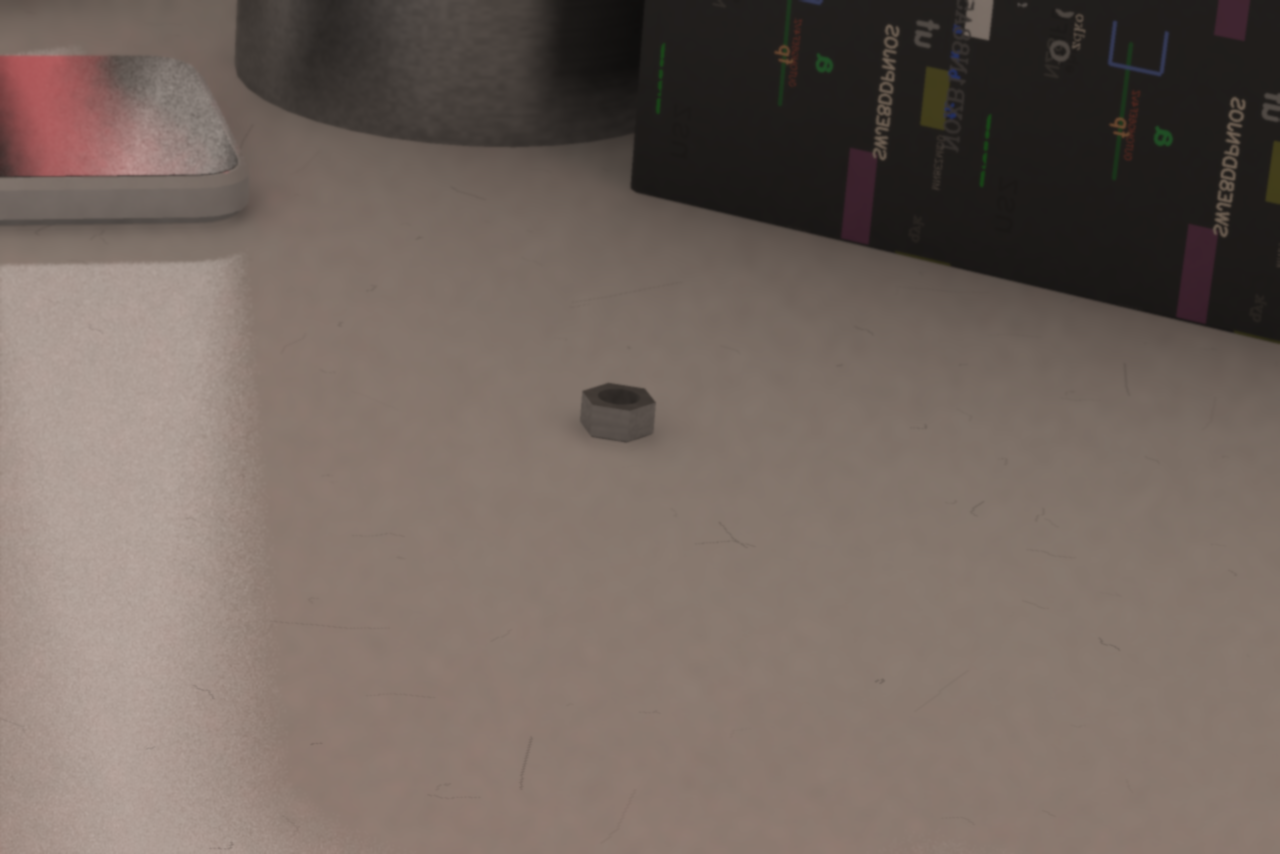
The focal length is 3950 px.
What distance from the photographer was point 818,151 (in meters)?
0.658

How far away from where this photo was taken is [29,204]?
0.637 m

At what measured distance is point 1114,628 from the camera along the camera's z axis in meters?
0.525

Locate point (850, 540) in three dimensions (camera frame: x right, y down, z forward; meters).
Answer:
(0.029, 0.016, 0.545)

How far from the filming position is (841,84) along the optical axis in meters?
0.653

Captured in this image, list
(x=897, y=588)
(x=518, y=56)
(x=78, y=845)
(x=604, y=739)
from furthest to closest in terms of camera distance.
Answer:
(x=518, y=56), (x=897, y=588), (x=604, y=739), (x=78, y=845)

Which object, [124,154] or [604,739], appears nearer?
[604,739]

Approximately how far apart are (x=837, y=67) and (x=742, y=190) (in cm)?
2.9

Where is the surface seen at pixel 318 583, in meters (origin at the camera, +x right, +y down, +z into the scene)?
(-0.042, 0.021, 0.519)

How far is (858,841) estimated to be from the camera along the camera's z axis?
18.22 inches

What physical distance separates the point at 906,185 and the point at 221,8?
0.563 ft

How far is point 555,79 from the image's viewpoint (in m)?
0.694

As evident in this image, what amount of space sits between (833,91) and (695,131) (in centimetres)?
2.7

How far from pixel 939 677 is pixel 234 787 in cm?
9.7

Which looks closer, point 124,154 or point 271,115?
point 124,154

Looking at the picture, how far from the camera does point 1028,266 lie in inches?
25.48

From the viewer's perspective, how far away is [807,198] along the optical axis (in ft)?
2.172

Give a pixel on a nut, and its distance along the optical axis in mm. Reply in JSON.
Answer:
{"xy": [617, 412], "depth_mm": 571}
